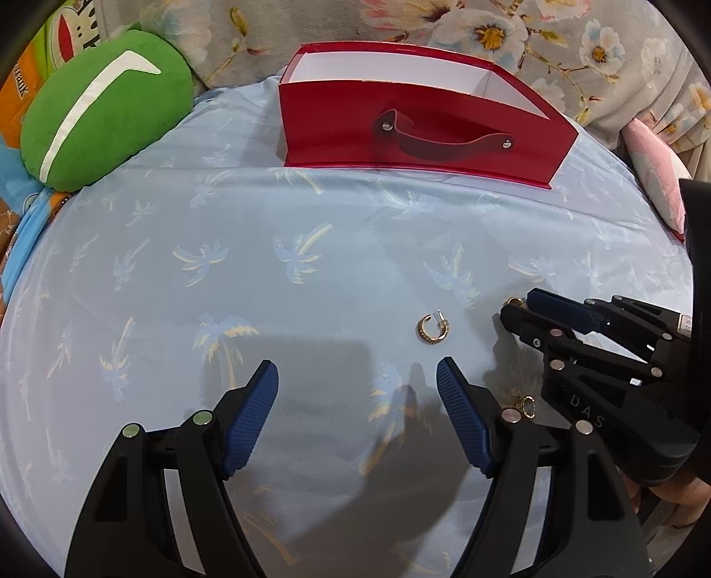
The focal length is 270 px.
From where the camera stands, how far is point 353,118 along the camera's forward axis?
0.685ft

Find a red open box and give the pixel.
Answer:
[418,134]

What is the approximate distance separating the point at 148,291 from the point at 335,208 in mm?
160

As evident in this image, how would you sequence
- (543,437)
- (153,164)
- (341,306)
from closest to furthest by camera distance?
(543,437) → (341,306) → (153,164)

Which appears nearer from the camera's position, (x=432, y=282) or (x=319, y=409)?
(x=319, y=409)

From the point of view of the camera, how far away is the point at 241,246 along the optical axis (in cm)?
18.6

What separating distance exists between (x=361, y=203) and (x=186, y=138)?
0.305 m

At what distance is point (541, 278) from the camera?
183 millimetres

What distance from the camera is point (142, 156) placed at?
287mm

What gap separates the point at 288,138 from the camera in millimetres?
225

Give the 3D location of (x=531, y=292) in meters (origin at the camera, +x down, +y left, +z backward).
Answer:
(0.003, -0.113, -0.150)

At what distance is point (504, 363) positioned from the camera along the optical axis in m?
0.144

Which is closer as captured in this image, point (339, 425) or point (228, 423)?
point (228, 423)

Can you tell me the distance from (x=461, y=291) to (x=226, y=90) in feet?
1.854

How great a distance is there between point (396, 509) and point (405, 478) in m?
0.017

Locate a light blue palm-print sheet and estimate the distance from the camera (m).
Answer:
[338, 267], 0.178 m

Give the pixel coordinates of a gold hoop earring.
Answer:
(433, 329)

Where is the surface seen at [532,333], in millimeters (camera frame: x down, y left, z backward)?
(26, -101, -132)

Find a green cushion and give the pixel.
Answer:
[102, 111]

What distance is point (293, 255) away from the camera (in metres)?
0.183

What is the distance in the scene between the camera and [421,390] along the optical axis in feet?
0.443
